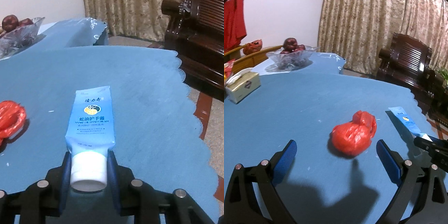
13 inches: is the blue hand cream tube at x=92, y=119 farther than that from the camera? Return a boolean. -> false
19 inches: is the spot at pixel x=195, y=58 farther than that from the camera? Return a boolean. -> true
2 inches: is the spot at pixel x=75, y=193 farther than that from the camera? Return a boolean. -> true
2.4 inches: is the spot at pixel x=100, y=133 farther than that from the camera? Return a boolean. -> true
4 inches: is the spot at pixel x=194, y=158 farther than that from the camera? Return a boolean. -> true
